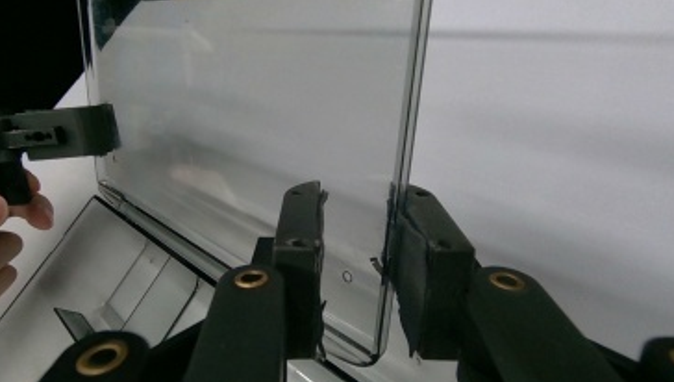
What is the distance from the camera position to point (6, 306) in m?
0.27

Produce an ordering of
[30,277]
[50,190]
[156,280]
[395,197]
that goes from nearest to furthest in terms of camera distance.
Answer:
[395,197] < [156,280] < [30,277] < [50,190]

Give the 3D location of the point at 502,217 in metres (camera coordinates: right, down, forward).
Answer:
(0.061, 0.010, 0.152)

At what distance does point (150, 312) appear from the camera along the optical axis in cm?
20.7

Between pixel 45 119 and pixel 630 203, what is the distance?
237 millimetres

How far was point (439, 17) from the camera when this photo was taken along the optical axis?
222 millimetres

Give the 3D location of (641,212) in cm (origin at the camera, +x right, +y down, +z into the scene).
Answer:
(9.8, 0.7, 13.4)

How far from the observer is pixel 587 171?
0.484 feet

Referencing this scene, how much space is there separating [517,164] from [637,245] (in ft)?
0.15

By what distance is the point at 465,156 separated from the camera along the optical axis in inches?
6.78

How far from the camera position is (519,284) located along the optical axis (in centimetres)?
7.0

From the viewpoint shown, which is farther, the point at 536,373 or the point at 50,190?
the point at 50,190

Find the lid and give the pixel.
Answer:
(247,102)

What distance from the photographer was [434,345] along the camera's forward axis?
76 mm

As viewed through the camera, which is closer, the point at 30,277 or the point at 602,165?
the point at 602,165

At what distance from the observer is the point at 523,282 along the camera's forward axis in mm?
70

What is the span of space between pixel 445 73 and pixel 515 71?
0.03 meters

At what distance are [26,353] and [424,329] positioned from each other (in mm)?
273
